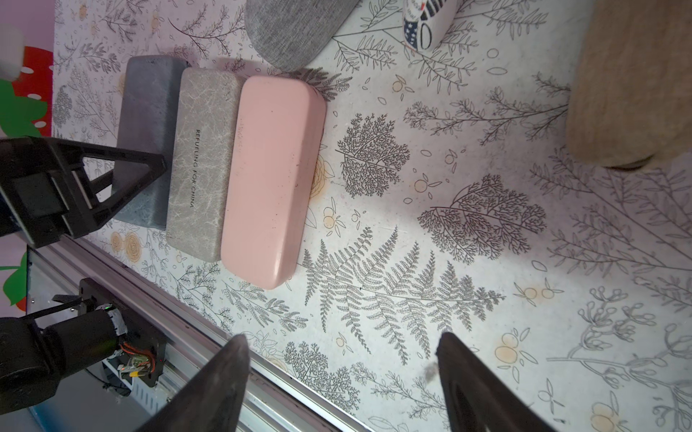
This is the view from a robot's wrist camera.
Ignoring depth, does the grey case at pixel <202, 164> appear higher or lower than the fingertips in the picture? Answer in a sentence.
In the picture, the grey case at pixel <202, 164> appears higher than the fingertips.
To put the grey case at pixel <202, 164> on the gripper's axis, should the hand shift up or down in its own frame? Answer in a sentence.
Move up.
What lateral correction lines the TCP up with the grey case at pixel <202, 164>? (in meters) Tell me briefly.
Approximately 0.138 meters to the left.
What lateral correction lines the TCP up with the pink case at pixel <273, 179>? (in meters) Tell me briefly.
Approximately 0.061 meters to the left.
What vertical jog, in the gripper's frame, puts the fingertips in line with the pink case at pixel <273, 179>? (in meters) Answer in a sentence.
That's 0.020 meters up, gripper frame.
